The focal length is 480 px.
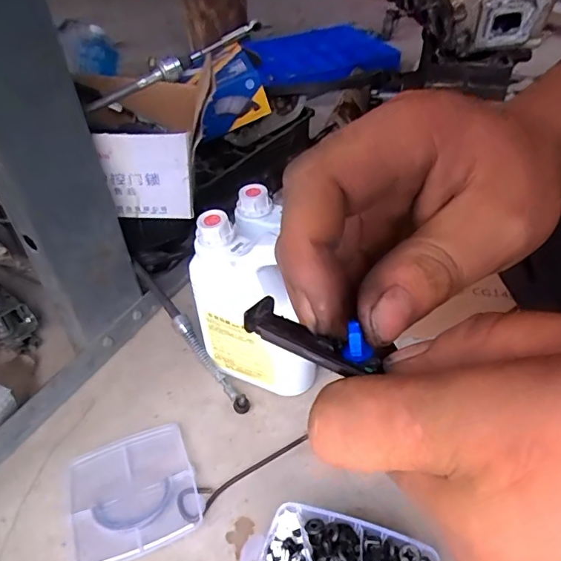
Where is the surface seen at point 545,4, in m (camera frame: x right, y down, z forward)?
(0.417, -0.430, 0.800)

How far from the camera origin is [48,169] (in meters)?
0.59

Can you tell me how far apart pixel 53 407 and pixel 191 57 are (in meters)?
0.51

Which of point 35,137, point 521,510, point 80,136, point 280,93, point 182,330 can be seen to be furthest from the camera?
point 280,93

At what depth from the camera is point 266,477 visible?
576 millimetres

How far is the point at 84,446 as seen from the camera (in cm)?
61.7

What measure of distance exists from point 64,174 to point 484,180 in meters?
0.58

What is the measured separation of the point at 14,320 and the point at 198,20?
1228mm

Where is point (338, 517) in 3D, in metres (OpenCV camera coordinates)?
(0.055, 0.227, 0.436)

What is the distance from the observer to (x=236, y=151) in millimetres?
979

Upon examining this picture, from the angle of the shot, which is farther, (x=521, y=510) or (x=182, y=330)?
(x=182, y=330)

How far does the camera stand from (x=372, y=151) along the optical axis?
0.470ft

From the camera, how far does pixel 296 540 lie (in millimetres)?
429

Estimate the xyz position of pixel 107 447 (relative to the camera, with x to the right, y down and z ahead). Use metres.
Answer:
(-0.227, 0.221, 0.611)

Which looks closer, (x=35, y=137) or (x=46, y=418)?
(x=35, y=137)

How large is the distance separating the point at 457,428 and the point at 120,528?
56.0 centimetres

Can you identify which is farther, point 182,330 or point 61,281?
point 182,330

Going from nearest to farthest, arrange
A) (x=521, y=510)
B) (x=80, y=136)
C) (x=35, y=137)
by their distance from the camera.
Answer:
(x=521, y=510) < (x=35, y=137) < (x=80, y=136)

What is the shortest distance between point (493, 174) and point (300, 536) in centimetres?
39.2

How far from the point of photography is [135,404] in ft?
2.19

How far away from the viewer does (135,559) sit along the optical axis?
1.661ft

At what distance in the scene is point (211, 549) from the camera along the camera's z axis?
20.20 inches

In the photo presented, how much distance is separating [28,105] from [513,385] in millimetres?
597
